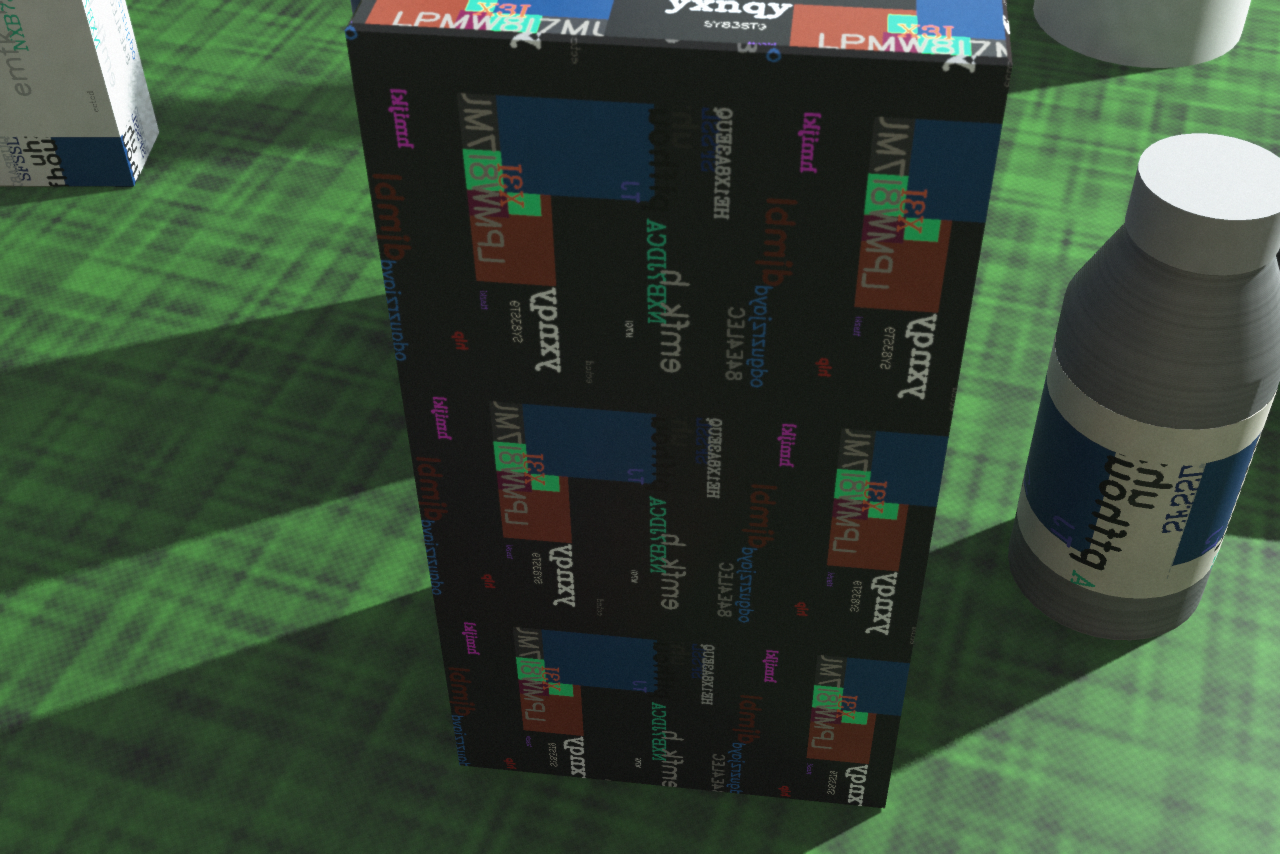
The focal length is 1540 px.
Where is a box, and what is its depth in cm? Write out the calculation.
Location: (680, 363)
Edge pixels: (403, 404), (953, 404)
Size in the image = 953 - 403 = 550 px
Actual size: about 9.2 cm
Depth = focal length * actual size / size in the image = 1540 * 9.2 / 550 = 25.8 cm
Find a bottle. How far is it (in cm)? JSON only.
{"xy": [1155, 394], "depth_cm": 31.1}
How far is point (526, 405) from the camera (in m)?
0.261
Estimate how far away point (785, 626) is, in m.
0.291
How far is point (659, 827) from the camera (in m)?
0.326
